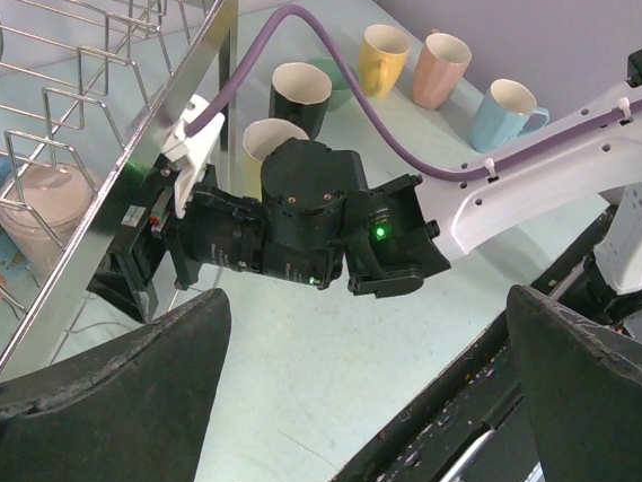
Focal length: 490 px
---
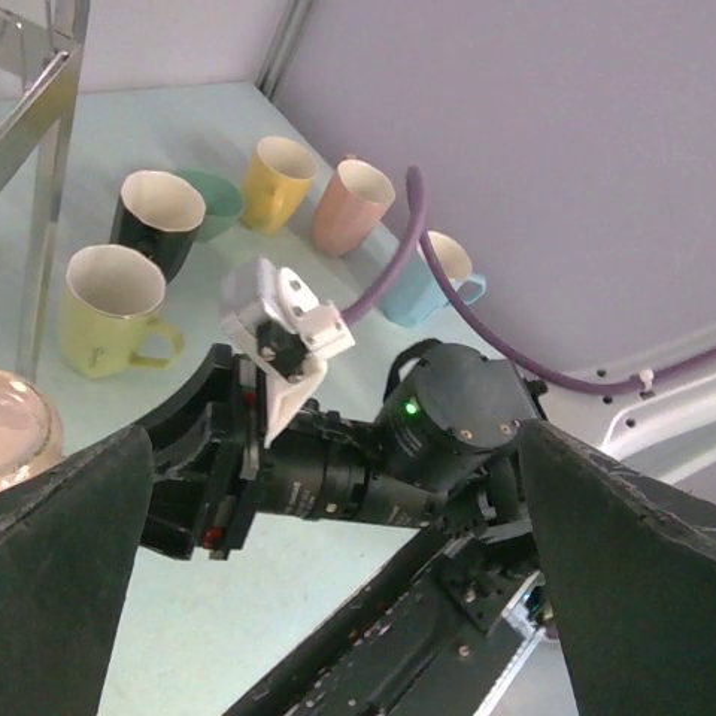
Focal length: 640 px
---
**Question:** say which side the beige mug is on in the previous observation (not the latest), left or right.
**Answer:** right

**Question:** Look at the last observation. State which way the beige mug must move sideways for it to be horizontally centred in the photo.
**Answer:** right

